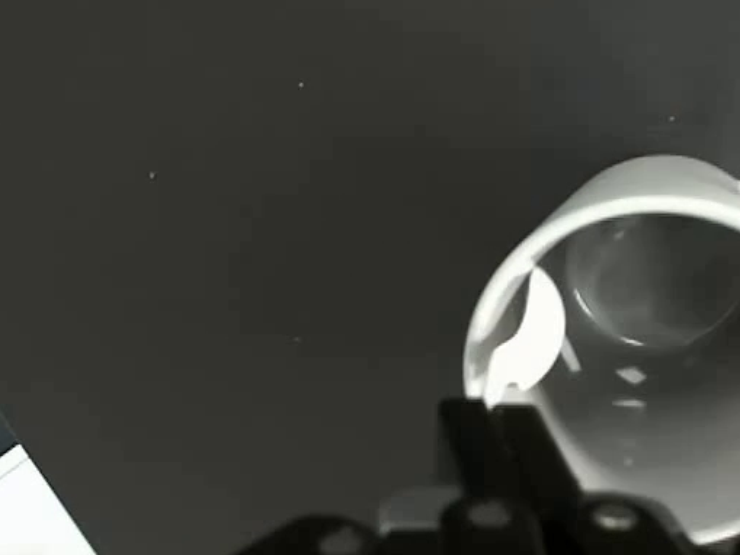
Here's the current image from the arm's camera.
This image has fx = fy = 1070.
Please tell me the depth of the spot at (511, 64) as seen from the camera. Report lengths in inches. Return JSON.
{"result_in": 14.3}
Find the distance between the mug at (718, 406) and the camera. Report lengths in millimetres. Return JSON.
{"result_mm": 314}
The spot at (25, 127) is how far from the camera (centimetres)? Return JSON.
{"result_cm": 41.6}
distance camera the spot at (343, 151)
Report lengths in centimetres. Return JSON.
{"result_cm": 38.5}
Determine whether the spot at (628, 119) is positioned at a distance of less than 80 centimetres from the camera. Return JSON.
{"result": true}
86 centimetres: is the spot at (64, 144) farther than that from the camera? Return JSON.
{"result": false}
